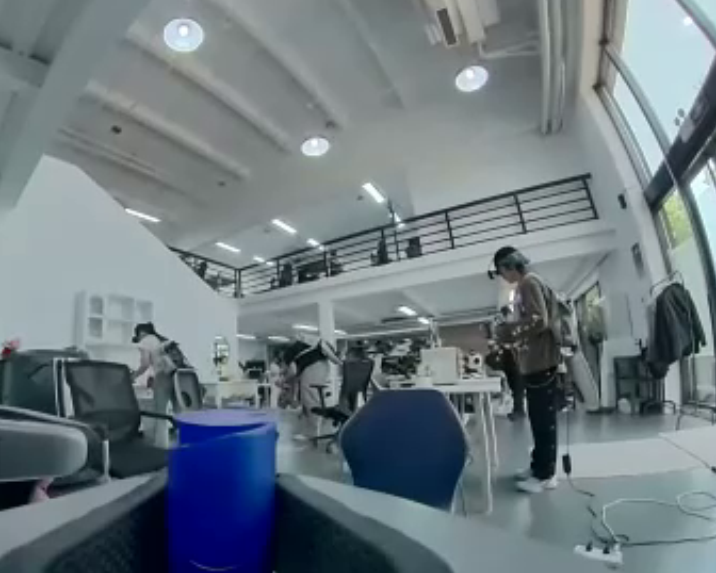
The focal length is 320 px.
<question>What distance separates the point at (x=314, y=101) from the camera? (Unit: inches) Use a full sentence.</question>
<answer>In camera coordinates, the point at (x=314, y=101) has a depth of 217.3 in.</answer>
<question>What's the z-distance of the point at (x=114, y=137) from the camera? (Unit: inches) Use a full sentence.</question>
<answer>The depth of the point at (x=114, y=137) is 179.5 in.</answer>
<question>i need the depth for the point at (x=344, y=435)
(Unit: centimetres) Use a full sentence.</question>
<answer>The point at (x=344, y=435) appears at a camera distance of 116.6 cm.</answer>
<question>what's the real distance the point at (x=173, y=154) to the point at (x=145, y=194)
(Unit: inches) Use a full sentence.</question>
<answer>The real-world distance between the point at (x=173, y=154) and the point at (x=145, y=194) is approximately 43.4 in.</answer>
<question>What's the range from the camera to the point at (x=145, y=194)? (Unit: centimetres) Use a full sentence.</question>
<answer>The z-distance from the camera to the point at (x=145, y=194) is 565.9 cm.</answer>
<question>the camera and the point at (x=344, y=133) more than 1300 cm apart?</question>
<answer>nope</answer>
